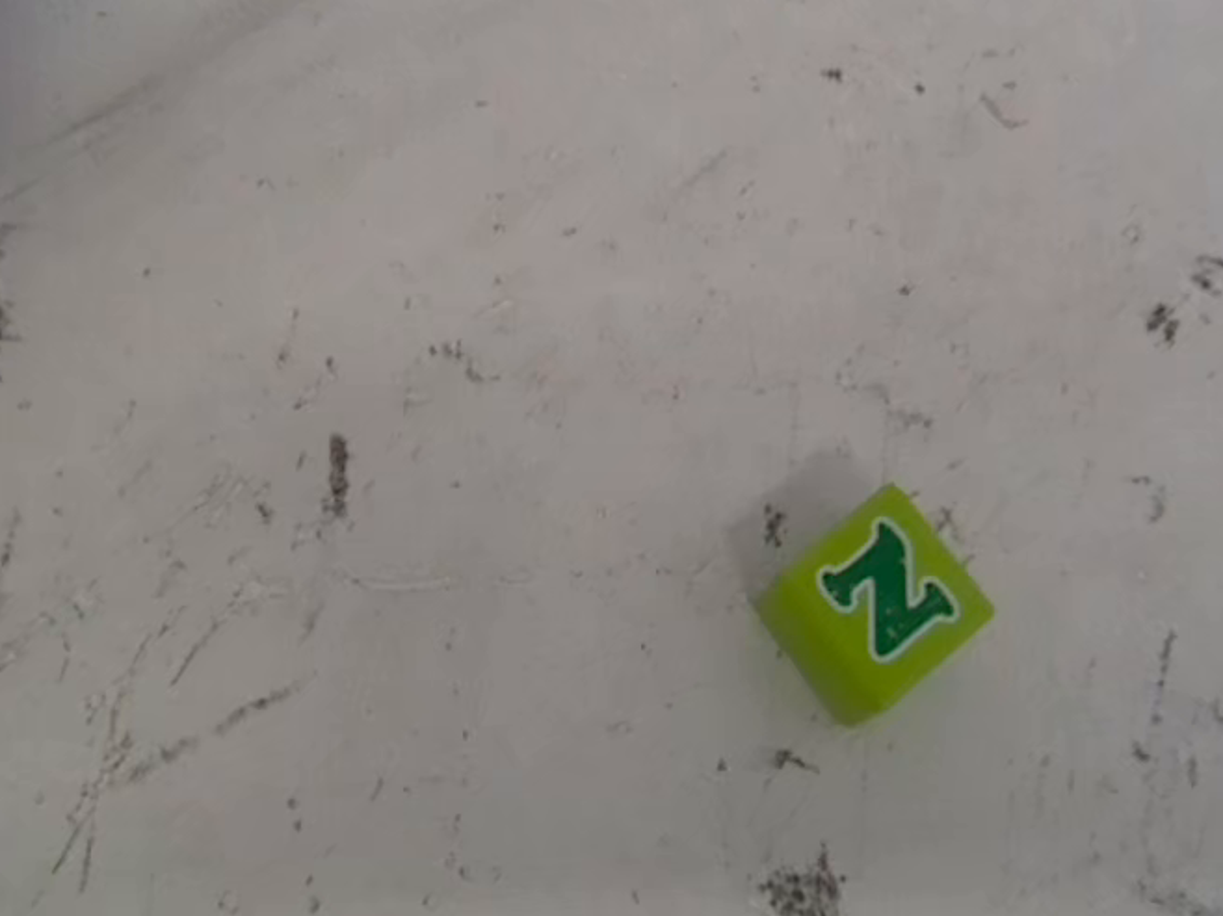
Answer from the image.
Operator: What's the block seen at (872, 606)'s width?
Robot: 3.3 centimeters
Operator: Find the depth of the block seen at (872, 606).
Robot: 22.1 centimeters
